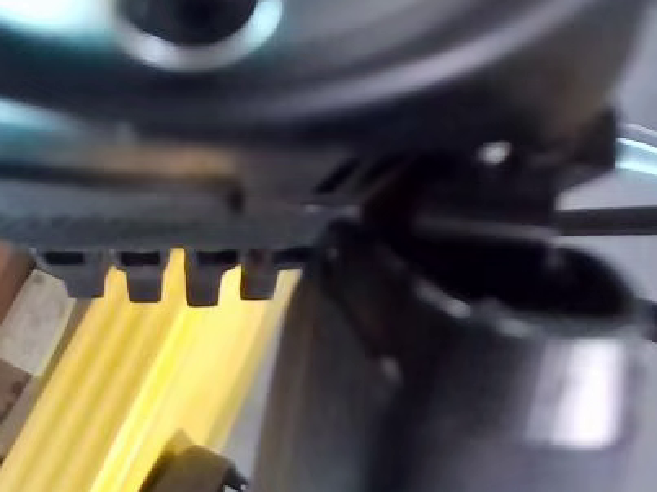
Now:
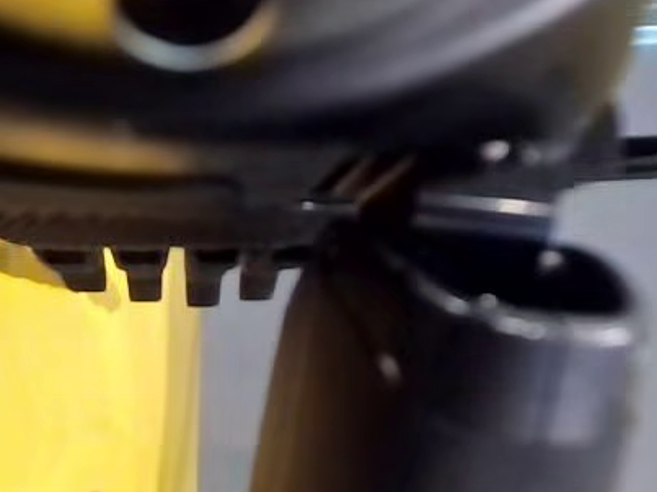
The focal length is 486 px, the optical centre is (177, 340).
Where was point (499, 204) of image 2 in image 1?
moved
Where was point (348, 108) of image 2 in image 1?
on the gripper
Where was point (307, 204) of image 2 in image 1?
on the gripper
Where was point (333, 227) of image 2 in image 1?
on the gripper
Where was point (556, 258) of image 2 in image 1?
on the gripper
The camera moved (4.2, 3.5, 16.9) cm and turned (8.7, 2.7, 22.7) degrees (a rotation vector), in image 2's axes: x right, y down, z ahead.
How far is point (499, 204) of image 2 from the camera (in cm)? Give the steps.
Match in image 1: it moved, so can't triangulate
Estimated depth ≈ 4.9 cm
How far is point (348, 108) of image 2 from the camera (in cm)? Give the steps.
Match in image 1: it moves with the camera, so can't triangulate
Estimated depth ≈ 4.4 cm
